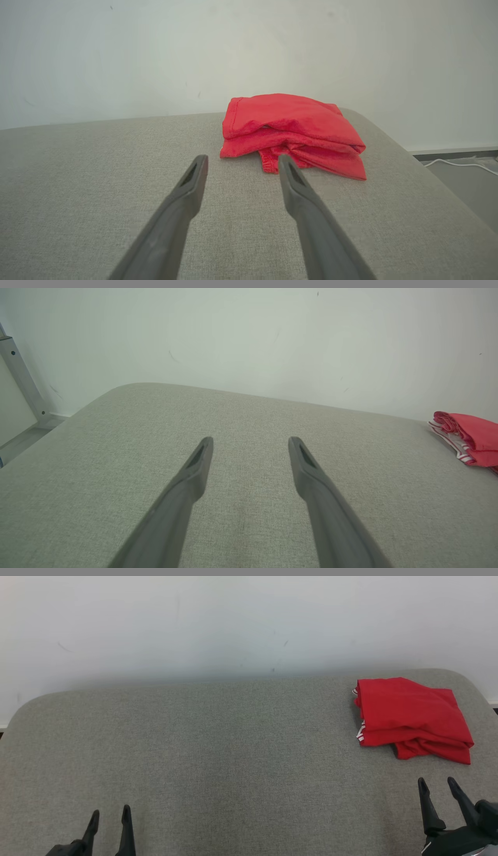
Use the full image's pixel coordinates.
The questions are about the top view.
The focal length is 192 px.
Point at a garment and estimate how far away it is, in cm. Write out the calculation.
Pixel: (292, 129)
Opposite edges: (223, 129), (361, 140)
Span in pixels = √((361 - 223)² + (140 - 129)²) = 138 px
Actual span ≈ 19.6 cm
Distance from the camera = focal length × actual span / span in pixels = 192 × 19.6 / 138 = 27.3 cm
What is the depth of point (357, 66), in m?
0.566
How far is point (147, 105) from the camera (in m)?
0.602
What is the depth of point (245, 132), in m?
0.283
